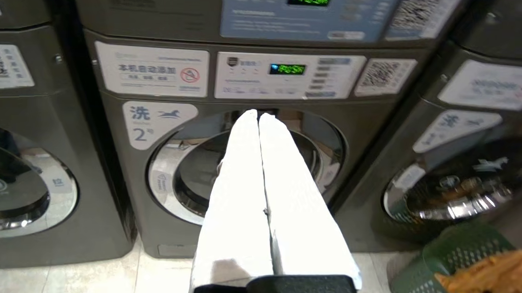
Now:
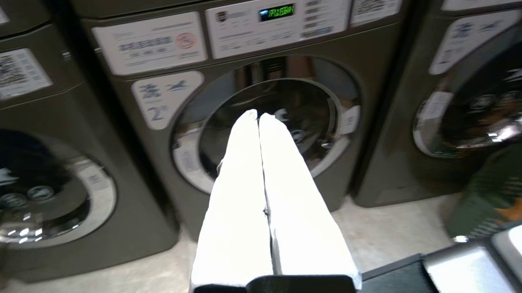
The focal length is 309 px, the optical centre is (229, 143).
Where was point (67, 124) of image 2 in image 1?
[41, 125]
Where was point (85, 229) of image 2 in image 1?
[35, 227]
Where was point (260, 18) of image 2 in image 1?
[270, 71]
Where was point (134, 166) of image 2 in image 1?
[104, 175]
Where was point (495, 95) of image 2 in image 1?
[460, 178]
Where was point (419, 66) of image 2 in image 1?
[402, 141]
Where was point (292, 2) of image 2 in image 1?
[304, 63]
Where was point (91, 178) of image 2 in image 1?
[54, 181]
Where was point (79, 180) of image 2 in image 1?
[41, 180]
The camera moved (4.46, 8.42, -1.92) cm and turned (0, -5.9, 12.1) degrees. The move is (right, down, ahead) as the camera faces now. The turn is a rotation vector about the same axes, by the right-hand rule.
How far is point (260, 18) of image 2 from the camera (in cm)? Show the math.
In image 1: (270, 71)
Lens distortion: small
Corrected for the turn = (270, 71) rotated by (0, 5.9, -12.1) degrees = (286, 59)
Parallax in y = 59 - 18 = 41 px
Pixels from centre = 59 - 143 = -84 px
Depth = (focal length · move down - pixels from centre · move ahead) / parallax = (309 · 8.42 - (-84) · (-1.92)) / 41 = (2601.78 - 161.28) / 41 = 2440.5 / 41 = 59.5 cm
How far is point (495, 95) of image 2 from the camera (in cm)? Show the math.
In image 1: (460, 178)
Lens distortion: small
Corrected for the turn = (460, 178) rotated by (0, 5.9, -12.1) degrees = (516, 124)
Parallax in y = 124 - 95 = 29 px
Pixels from centre = 124 - 143 = -19 px
Depth = (focal length · move down - pixels from centre · move ahead) / parallax = (309 · 8.42 - (-19) · (-1.92)) / 29 = (2601.78 - 36.48) / 29 = 2565.3 / 29 = 88.5 cm
